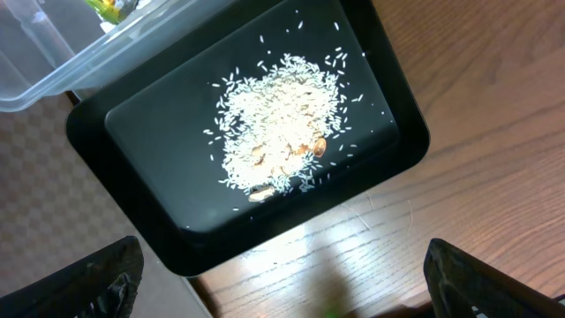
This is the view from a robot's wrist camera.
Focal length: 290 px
* **estimated depth of the point at column 487, row 106:** 27.2 cm
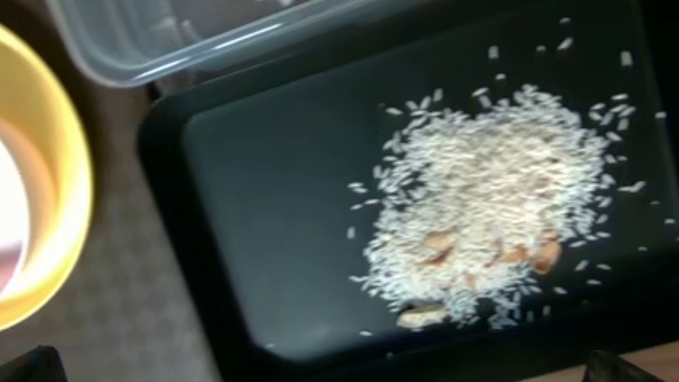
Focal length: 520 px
* **estimated depth of the point at column 50, row 164:** 28.2 cm
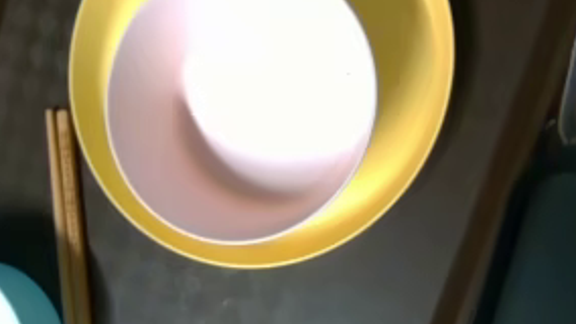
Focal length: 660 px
* **estimated depth of the point at column 398, row 199:** 30.0 cm
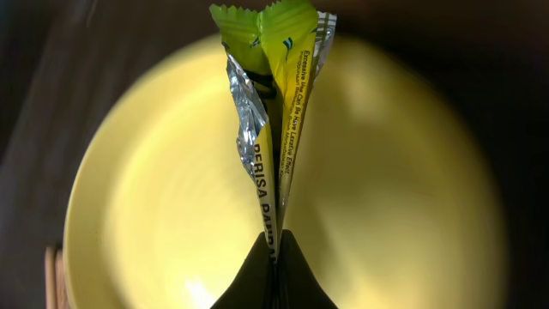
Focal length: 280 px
* **estimated depth of the point at column 199, row 108:** 14.8 cm
